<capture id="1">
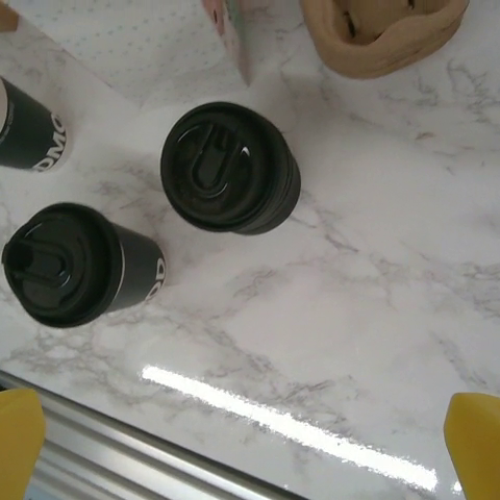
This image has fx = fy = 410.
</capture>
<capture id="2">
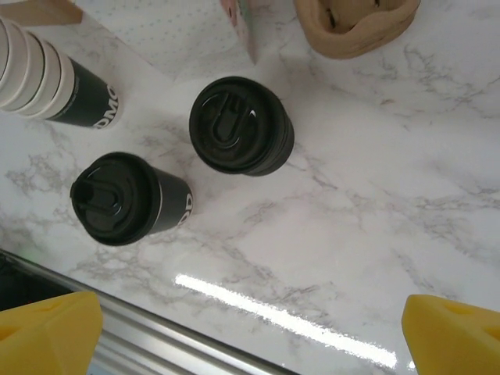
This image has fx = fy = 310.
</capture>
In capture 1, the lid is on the left.
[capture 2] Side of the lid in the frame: left.
